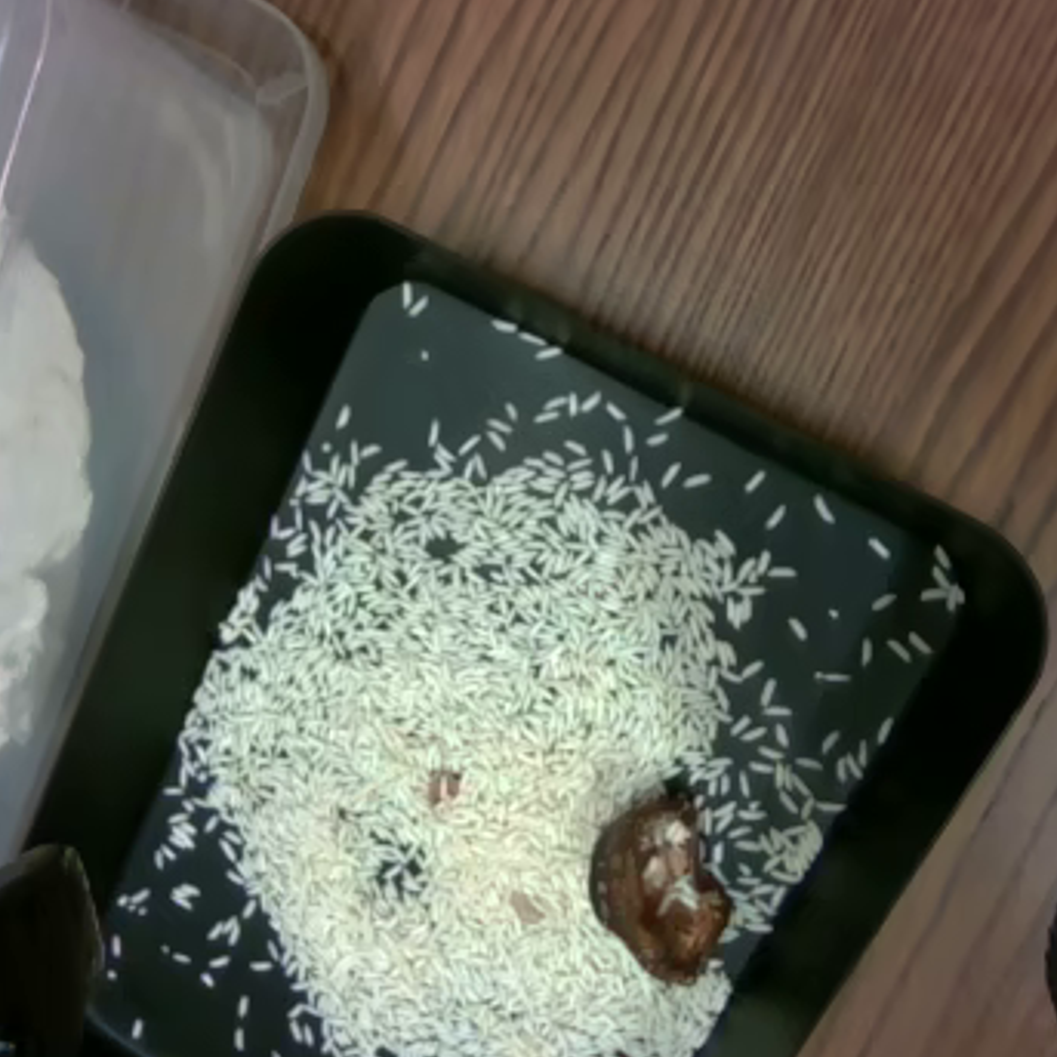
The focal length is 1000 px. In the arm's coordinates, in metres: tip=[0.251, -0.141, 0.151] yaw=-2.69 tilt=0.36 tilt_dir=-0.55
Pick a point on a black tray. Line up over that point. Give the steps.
Black tray: pixel (346, 260)
Where the gripper would land: (698, 599)
Gap right in the image ≈ -0.084 m
Gap up in the image ≈ 0.082 m
Image right, in the arm's axes = (cos(yaw), sin(yaw)) = (cos(-2.69), sin(-2.69)) = (-0.900, -0.436)
Image up, in the arm's axes = (-sin(yaw), cos(yaw)) = (0.436, -0.900)
Move = gap right × image right + gap up × image up = -0.084 × (-0.900, -0.436) + 0.082 × (0.436, -0.900) = (0.111, -0.037) m
New position = tip + move = (0.251, -0.141) + (0.111, -0.037) = (0.362, -0.178) m
Distance to move = √(0.111² + (-0.037)²) = 0.117 m
Lined up before moving (within 0.02 m)? 0.117 ≥ 0.02, so no
